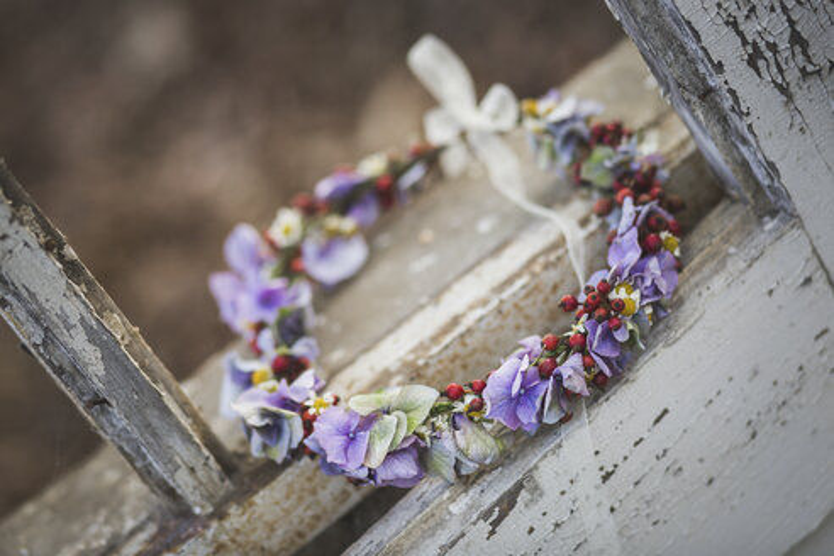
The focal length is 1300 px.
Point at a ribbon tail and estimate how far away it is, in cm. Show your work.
Pixel: (516, 194)
Edges: (472, 133), (583, 283)
Span in the image = √((583 - 472)² + (283 - 133)²) = 187 px
Real span ≈ 7.7 cm
Depth = focal length × real span / span in the image = 1300 × 7.7 / 187 = 53.5 cm
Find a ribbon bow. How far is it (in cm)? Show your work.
Pixel: (480, 133)
Edges: (414, 44), (583, 282)
Span in the image = √((583 - 414)² + (282 - 44)²) = 292 px
Real span ≈ 12.0 cm
Depth = focal length × real span / span in the image = 1300 × 12.0 / 292 = 53.4 cm
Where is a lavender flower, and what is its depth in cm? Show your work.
Pixel: (253, 283)
Edges: (229, 234), (270, 321)
Span in the image = √((270 - 229)² + (321 - 234)²) = 96 px
Real span ≈ 3.9 cm
Depth = focal length × real span / span in the image = 1300 × 3.9 / 96 = 52.8 cm
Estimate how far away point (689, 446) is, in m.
0.440
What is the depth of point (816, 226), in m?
0.438
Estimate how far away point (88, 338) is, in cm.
40.2
